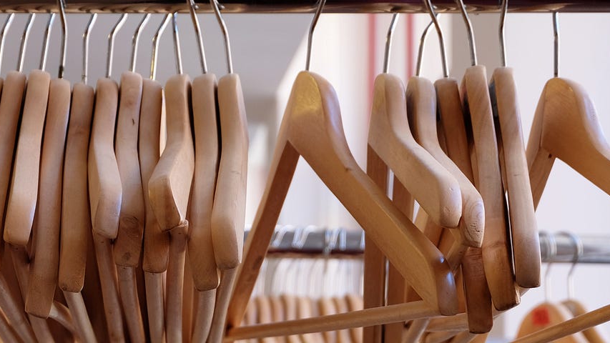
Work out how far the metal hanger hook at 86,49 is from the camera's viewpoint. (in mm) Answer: 1270 mm
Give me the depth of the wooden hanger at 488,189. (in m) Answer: 1.038 m
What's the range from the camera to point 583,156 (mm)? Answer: 1084 mm
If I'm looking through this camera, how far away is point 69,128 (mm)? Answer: 1142 mm
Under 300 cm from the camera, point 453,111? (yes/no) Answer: yes
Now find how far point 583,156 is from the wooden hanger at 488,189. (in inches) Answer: 3.9 in
